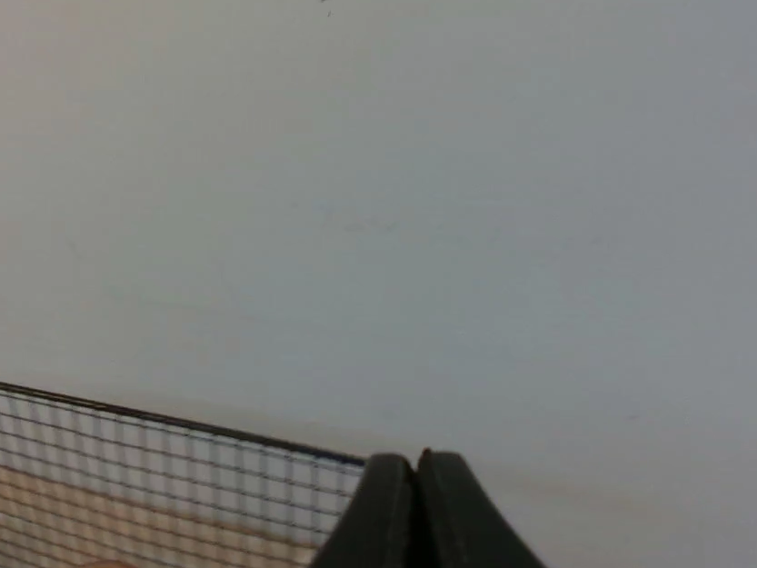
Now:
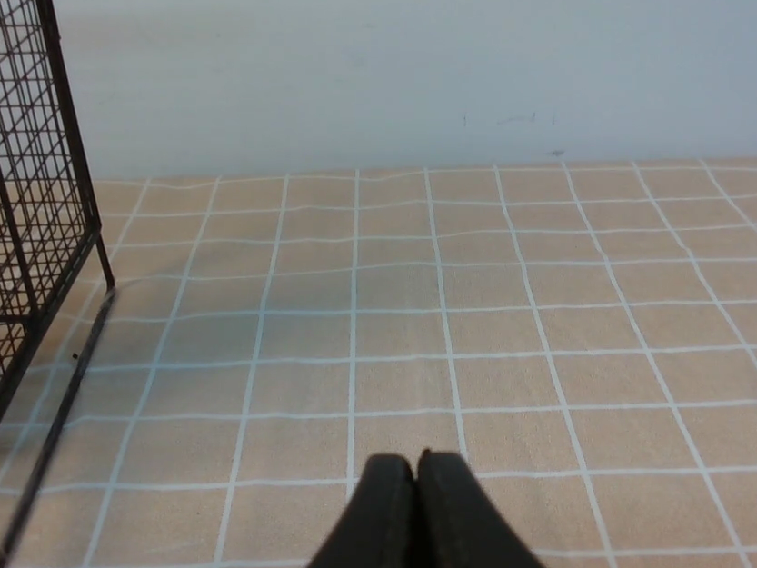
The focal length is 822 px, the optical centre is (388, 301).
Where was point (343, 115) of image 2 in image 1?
[739, 557]
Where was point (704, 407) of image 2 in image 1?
out of view
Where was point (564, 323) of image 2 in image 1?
out of view
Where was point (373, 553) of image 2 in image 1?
on the gripper
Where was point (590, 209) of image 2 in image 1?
out of view
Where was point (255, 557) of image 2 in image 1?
out of view
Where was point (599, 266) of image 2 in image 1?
out of view
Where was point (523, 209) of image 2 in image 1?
out of view
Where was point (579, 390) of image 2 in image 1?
out of view
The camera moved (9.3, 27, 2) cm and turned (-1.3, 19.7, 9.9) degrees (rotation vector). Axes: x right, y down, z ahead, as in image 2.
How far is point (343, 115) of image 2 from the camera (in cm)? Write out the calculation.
In image 1: (739, 557)
Lens distortion: small
With the camera's turn undone = (739, 557) rotated by (1.3, -19.7, -9.9) degrees = (470, 481)
Shift in y = 481 - 115 = 366 px
Pixels from centre = 481 - 301 = 180 px
Depth = (focal length * move down - pixels from centre * move ahead) / shift = (822 * 27 - 180 * 2) / 366 = (22194 - 360) / 366 = 21834 / 366 = 59.7 cm
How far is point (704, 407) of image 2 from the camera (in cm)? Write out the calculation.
In image 1: out of view, so can't triangulate
Estimated depth: about 38.3 cm
